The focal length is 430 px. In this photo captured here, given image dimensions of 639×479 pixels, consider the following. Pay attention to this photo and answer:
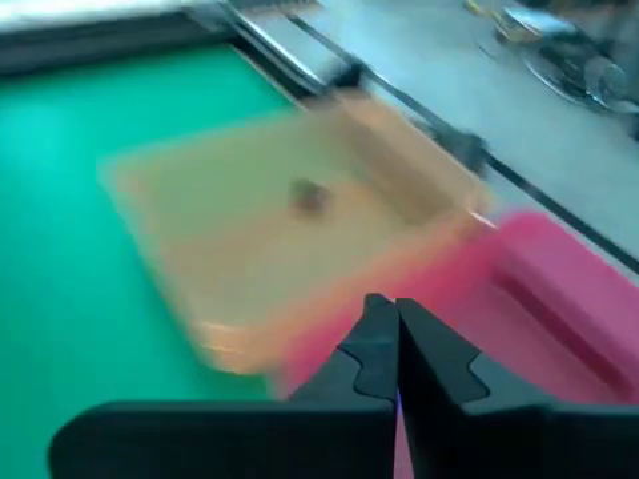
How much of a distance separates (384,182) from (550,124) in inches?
81.76

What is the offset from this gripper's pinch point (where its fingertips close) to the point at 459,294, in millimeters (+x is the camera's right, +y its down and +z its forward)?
(71, 17, 164)

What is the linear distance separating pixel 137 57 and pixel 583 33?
9.015 feet

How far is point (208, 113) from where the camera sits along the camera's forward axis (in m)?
0.40

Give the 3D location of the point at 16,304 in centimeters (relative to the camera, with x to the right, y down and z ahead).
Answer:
(-17.0, 3.6, 25.6)

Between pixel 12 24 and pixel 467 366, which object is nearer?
pixel 467 366

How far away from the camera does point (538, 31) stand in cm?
254.9

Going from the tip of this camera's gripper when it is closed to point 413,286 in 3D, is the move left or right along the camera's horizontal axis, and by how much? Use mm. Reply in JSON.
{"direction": "right", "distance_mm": 32}

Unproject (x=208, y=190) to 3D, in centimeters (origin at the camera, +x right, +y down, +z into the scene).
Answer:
(-7.4, -3.3, 29.8)

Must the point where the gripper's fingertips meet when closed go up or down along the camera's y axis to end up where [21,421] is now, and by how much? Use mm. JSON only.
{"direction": "down", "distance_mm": 67}

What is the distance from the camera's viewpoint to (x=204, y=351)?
247 mm

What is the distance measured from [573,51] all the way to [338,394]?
2.98 meters

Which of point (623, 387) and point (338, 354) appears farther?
point (623, 387)

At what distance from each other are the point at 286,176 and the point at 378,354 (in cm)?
26.8

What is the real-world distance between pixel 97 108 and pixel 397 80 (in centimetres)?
201.6

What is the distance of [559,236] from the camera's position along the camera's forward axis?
0.25 m

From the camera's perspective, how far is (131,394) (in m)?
0.23

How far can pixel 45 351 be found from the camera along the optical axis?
0.24 m

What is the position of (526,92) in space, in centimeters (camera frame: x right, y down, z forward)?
(111.4, -79.2, 223.1)

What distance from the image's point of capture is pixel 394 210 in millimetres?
337

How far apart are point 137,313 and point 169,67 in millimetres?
292

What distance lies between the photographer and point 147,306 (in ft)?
0.87

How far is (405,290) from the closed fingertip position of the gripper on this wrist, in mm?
125

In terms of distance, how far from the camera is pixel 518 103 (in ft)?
7.04

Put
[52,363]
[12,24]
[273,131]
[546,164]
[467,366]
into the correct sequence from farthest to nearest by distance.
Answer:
[546,164] > [12,24] > [273,131] > [52,363] > [467,366]

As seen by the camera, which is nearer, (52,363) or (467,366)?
(467,366)

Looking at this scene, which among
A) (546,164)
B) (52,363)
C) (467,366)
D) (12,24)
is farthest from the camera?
(546,164)
